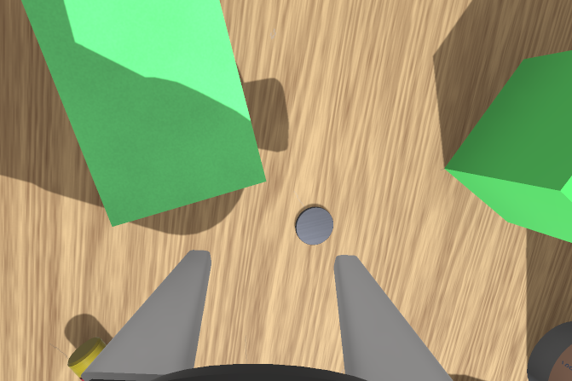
Question: Determine how far the end effector tips are from the block @ 558,148. (in millimeters) Tell me briefly.
Answer: The gap is 124 millimetres.

Question: Estimate depth: the block @ 150,100. (in millimeters) Tell me briefly.
Answer: About 108 millimetres.

Question: How much lateral travel brings the tool tip in line with the block @ 150,100? (in millimeters) Tell me briefly.
Answer: Something like 38 millimetres to the left.

Question: Is the closest approach of the TCP's axis to the coin within 20 millimetres? Yes or no?
Answer: No

Question: Where does point 479,193 sit, left or right, with respect to the gripper? Tell me briefly.
Answer: Confirmed: right.

Question: How far must the fingertips go to be at point 535,228? (in millimeters) Tell me briefly.
Answer: Approximately 152 millimetres.

